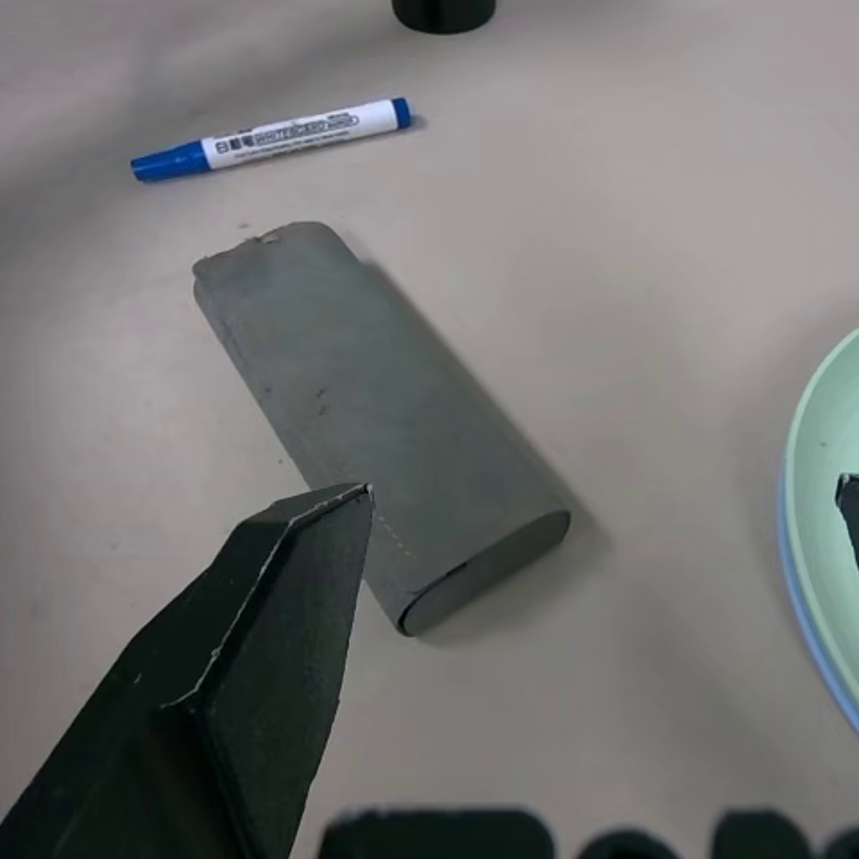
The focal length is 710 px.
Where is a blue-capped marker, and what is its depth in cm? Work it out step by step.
Pixel: (212, 153)
Opposite edges: (134, 170), (408, 110)
Apparent size = √((408 − 134)² + (170 − 110)²) = 280 px
Real size ≈ 12.9 cm
Distance from the camera = focal length × real size ÷ apparent size = 710 × 12.9 ÷ 280 = 32.7 cm
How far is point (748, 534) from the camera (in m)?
0.22
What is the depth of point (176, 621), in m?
0.07
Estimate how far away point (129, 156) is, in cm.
33.0
